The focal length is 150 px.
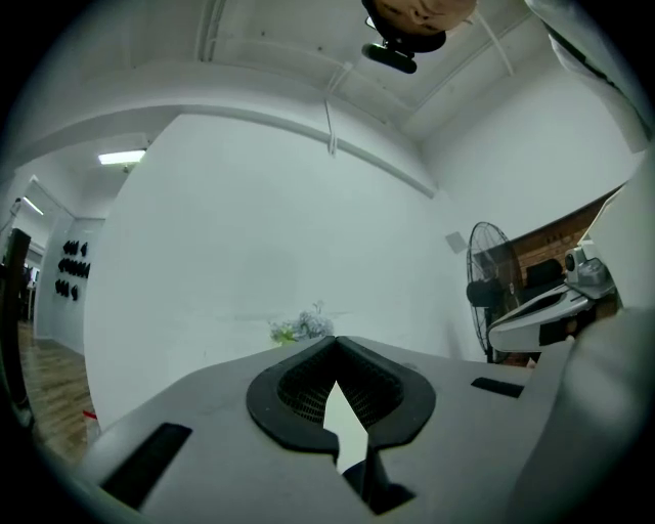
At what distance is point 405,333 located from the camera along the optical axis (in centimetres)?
67.5

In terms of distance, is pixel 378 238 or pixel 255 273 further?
pixel 378 238

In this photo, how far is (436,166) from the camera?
1420 millimetres

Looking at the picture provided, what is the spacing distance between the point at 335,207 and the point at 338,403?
75.4cm

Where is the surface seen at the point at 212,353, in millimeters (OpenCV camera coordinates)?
(-331, 261, 339)

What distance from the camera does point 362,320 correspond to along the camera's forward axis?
0.588 meters

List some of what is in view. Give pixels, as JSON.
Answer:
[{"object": "case", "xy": [358, 477]}]

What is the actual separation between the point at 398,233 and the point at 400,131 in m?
1.534

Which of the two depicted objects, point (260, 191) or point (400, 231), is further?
point (400, 231)

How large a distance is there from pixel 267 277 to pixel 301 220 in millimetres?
255

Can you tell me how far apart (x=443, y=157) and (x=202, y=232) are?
2.250m

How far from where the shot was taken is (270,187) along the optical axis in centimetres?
55.8

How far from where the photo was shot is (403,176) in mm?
1063

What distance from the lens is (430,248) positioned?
3.218ft

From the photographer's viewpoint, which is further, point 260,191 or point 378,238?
point 378,238

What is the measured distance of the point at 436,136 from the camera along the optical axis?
1325 mm

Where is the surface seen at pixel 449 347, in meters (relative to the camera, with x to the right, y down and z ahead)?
(0.839, 0.595, 0.828)

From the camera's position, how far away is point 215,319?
1.216 feet
